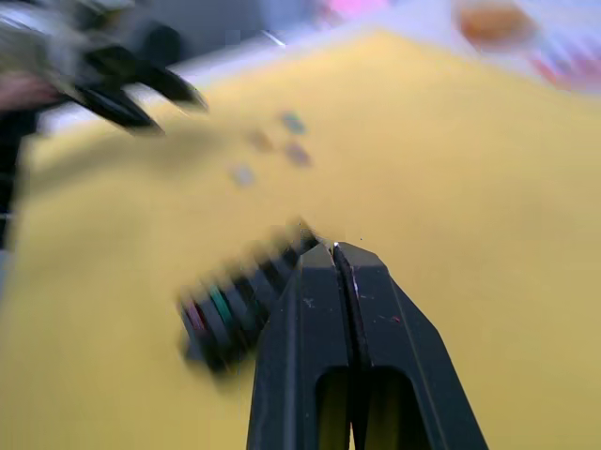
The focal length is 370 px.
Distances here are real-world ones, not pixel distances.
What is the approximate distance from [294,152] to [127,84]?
0.182 m

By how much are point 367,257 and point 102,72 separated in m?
0.368

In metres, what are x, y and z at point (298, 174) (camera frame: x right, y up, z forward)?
(-0.003, 0.043, 0.348)

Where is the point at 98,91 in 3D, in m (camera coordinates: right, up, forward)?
(-0.191, 0.121, 0.342)

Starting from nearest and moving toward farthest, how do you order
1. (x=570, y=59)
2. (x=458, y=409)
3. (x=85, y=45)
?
(x=458, y=409)
(x=85, y=45)
(x=570, y=59)

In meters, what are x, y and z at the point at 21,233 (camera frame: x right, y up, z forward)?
(-0.268, -0.013, 0.347)

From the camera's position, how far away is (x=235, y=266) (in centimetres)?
27.0

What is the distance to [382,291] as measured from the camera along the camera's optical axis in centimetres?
7.1

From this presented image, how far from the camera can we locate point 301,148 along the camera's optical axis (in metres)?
0.381

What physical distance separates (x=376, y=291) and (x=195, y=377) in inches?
6.94

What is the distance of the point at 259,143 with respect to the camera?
39.8cm

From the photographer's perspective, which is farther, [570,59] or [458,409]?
[570,59]

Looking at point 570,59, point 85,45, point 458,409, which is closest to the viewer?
point 458,409

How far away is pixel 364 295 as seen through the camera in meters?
0.069

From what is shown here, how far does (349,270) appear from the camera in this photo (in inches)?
3.01

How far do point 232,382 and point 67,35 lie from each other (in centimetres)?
34.3

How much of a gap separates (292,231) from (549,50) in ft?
1.494

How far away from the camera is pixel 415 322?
0.217 ft

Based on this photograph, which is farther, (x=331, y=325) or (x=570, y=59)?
(x=570, y=59)

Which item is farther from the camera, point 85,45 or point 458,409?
point 85,45

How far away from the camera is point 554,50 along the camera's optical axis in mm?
482

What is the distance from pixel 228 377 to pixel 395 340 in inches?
6.64

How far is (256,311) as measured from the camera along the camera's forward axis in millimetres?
210
